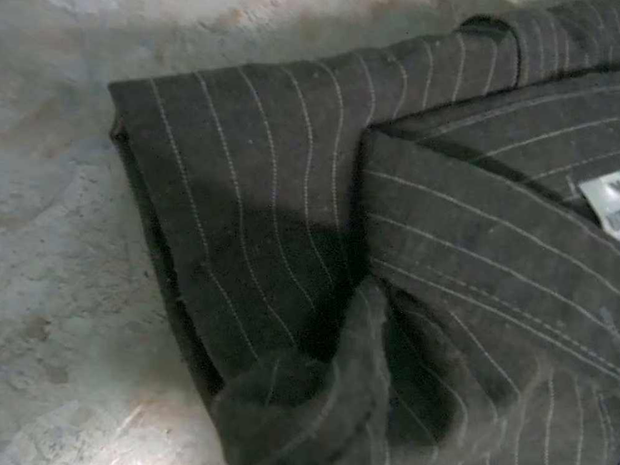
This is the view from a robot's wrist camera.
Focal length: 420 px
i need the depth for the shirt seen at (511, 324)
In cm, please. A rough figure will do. 12 cm.
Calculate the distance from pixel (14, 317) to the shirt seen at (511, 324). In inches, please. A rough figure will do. 5 in.
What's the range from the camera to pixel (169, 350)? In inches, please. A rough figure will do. 5 in.
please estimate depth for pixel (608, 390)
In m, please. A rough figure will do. 0.13 m.
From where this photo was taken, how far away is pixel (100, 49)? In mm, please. 118 mm.
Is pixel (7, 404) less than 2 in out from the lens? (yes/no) No.
